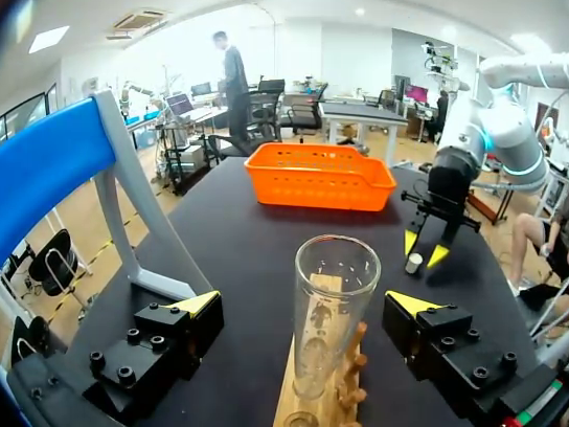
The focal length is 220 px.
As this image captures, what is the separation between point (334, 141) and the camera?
1.77 m

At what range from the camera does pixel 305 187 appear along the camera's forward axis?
0.41 m

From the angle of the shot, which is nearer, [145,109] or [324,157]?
[324,157]

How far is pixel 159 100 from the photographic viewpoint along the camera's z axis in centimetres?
204.6

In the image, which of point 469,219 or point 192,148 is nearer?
point 469,219

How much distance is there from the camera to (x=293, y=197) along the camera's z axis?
435 millimetres

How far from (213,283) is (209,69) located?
5.86 m

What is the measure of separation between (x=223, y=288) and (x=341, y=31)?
537.5cm

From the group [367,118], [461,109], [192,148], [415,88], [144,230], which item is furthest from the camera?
[415,88]

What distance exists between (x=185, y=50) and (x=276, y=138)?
16.774 feet

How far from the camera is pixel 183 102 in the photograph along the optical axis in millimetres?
1850

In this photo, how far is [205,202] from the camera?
47.6 centimetres

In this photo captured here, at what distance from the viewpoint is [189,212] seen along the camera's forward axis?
445 mm

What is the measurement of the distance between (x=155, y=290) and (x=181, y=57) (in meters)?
6.38

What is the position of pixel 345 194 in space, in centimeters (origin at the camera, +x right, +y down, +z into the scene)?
(11.5, -3.6, 40.6)

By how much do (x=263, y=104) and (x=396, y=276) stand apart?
2.18 m

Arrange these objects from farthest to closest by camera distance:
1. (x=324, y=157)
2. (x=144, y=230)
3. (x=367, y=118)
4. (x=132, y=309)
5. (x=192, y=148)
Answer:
(x=192, y=148) > (x=144, y=230) > (x=367, y=118) > (x=324, y=157) > (x=132, y=309)

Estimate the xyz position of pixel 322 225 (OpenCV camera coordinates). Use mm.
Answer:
(69, 22, 398)

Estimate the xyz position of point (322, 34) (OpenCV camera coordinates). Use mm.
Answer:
(747, -3954, 3654)

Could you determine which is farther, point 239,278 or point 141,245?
point 141,245

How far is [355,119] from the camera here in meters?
1.50

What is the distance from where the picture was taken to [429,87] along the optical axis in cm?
379.7

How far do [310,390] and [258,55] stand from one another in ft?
18.03
